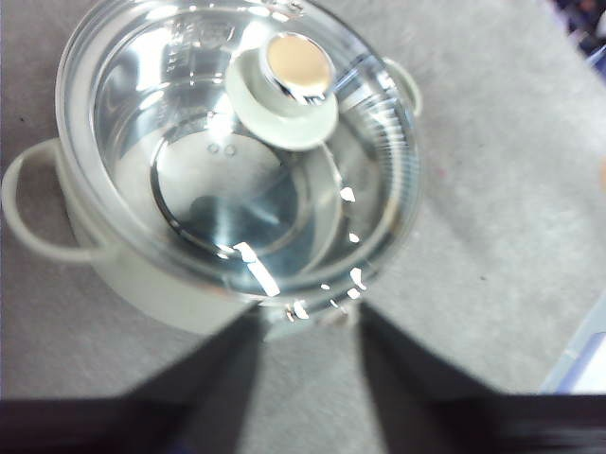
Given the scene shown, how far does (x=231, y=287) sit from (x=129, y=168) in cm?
14.4

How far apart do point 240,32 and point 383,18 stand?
0.33 meters

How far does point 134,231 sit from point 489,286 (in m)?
0.40

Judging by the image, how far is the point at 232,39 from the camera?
324 millimetres

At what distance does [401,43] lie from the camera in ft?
1.90

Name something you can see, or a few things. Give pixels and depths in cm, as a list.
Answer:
- lid (238, 142): 39.9 cm

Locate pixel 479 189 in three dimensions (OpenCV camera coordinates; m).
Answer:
(0.212, -0.047, 0.539)

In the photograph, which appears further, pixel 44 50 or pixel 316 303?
pixel 44 50

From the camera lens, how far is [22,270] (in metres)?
0.32

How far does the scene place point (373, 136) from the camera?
0.35 meters

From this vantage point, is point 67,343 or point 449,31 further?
point 449,31

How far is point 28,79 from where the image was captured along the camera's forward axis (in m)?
0.37

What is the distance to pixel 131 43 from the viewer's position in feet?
0.91

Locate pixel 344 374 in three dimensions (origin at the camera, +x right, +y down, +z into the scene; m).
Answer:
(0.031, 0.132, 0.387)

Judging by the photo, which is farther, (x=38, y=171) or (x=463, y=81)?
(x=463, y=81)

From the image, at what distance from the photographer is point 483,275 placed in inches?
19.33

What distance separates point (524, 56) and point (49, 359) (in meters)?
0.74

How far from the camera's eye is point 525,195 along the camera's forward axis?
0.57 metres
